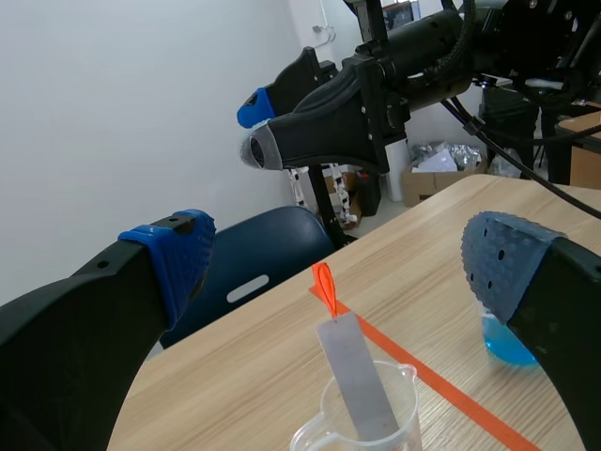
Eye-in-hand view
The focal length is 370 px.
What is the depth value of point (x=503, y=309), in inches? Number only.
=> 4.0
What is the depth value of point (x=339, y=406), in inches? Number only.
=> 14.9
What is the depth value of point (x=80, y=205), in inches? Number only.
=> 45.4
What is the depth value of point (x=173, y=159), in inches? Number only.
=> 54.9
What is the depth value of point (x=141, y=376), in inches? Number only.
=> 23.9
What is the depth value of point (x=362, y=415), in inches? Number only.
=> 15.0
